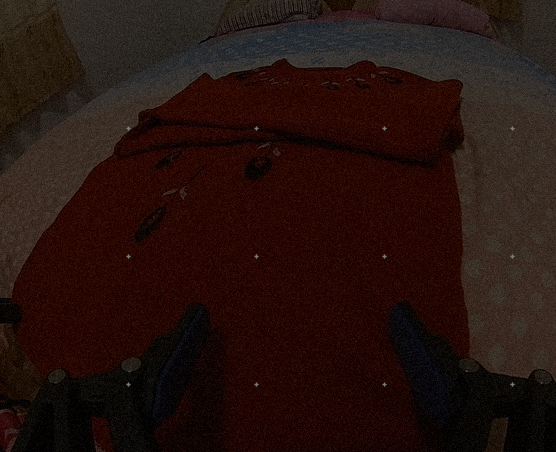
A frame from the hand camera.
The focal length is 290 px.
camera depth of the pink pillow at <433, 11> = 33 inches
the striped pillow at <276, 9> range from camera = 51 inches
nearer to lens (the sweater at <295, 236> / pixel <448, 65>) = the sweater at <295, 236>
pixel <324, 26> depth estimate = 36 inches
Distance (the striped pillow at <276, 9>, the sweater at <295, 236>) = 67 inches
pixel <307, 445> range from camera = 3 inches
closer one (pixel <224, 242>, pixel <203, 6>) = pixel <224, 242>
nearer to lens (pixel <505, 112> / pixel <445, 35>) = pixel <505, 112>
